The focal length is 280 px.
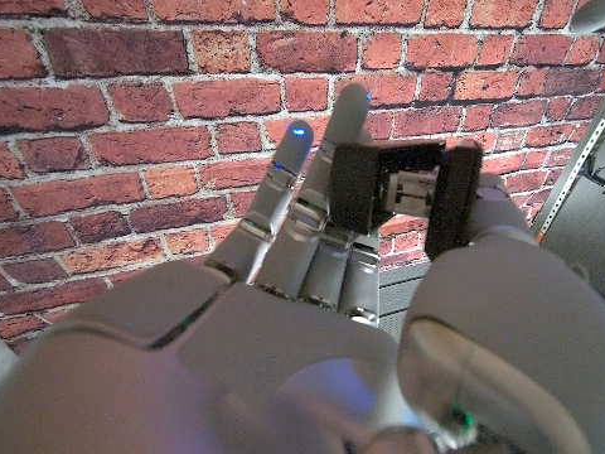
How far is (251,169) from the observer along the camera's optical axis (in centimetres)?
61.4

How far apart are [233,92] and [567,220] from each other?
2.17m

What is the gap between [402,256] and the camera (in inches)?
33.39

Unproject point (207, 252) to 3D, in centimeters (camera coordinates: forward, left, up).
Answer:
(69.9, 21.8, -5.8)

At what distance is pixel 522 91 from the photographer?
0.65 m

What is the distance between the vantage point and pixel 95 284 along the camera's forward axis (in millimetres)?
677

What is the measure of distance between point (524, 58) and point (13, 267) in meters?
1.16

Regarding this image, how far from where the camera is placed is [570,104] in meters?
0.70

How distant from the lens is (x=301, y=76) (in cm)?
54.0

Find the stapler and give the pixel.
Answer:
(406,194)

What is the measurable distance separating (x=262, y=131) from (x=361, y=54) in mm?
234

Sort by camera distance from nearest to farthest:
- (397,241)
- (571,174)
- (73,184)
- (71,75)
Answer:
(71,75) < (73,184) < (397,241) < (571,174)

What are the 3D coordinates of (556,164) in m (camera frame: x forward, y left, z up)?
(0.810, -0.822, 0.188)

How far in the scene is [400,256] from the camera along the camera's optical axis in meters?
0.84

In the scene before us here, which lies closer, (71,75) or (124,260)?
(71,75)

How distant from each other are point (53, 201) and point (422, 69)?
2.436 ft

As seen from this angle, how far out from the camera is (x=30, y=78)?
0.47 meters

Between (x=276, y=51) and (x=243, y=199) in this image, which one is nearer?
(x=276, y=51)
